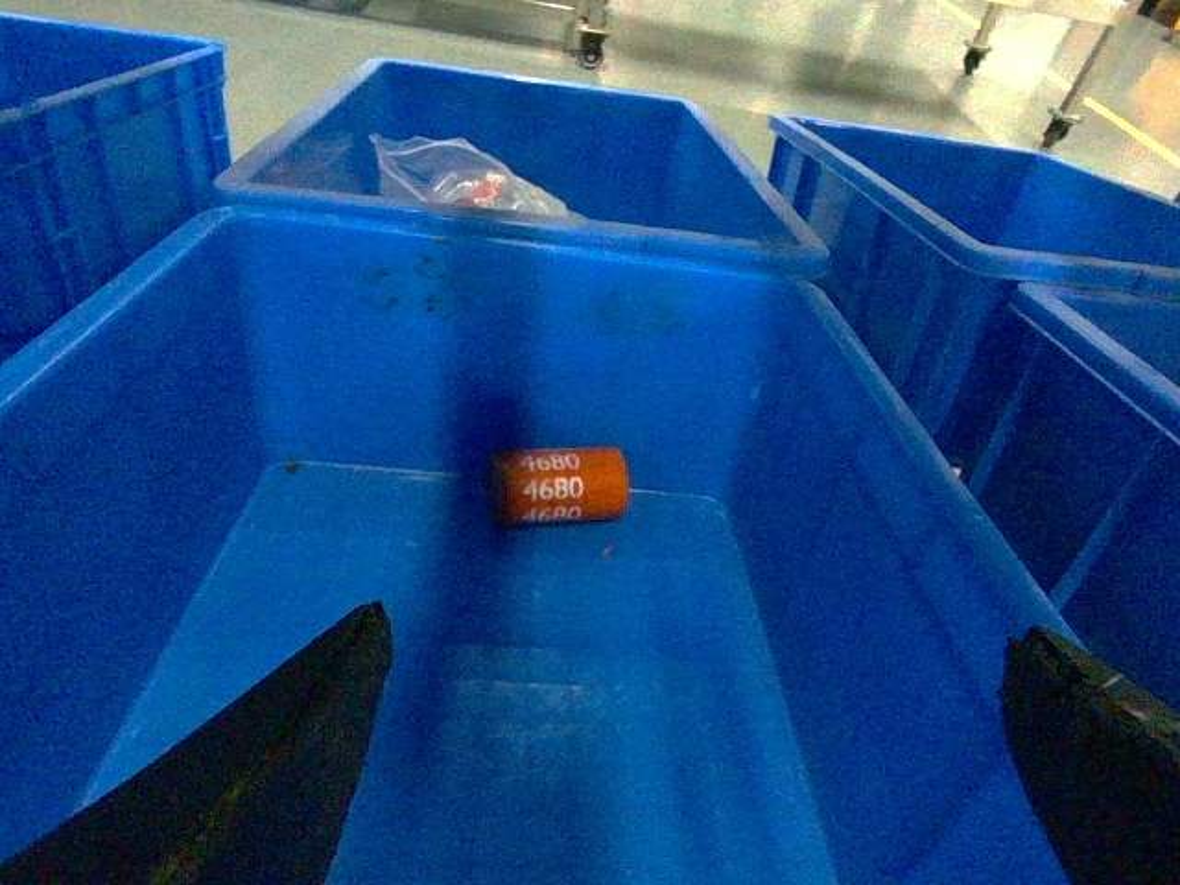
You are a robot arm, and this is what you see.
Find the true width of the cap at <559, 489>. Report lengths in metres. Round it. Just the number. 0.04
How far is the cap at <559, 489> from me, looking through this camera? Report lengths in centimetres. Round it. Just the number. 44
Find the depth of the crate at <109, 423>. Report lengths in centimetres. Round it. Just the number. 28
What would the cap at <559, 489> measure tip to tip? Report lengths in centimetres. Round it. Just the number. 8
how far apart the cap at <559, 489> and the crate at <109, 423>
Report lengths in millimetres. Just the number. 227
